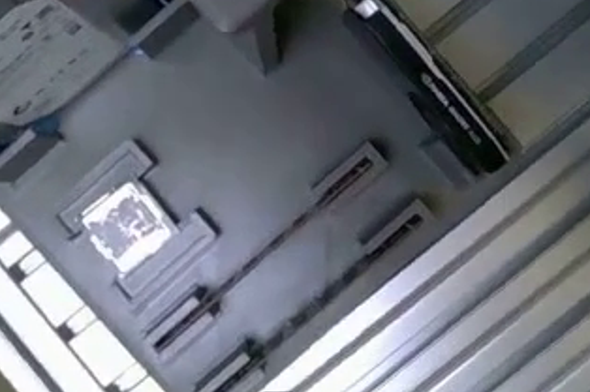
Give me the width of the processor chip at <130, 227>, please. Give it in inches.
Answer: 1.5 inches.
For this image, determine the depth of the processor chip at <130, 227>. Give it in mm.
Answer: 359 millimeters.
